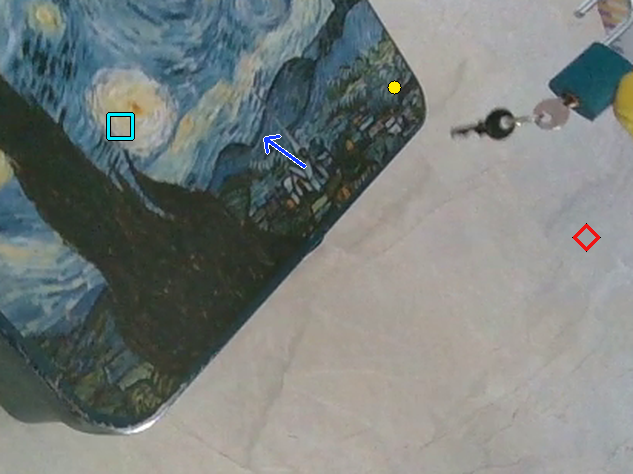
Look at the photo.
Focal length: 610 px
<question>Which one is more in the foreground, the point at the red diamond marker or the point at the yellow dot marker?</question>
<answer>The point at the yellow dot marker</answer>
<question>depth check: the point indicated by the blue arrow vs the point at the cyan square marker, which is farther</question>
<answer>The point indicated by the blue arrow</answer>
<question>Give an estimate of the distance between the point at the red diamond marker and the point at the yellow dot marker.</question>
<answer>29.2 cm</answer>
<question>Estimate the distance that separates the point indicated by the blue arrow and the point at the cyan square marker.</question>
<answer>4.5 cm</answer>
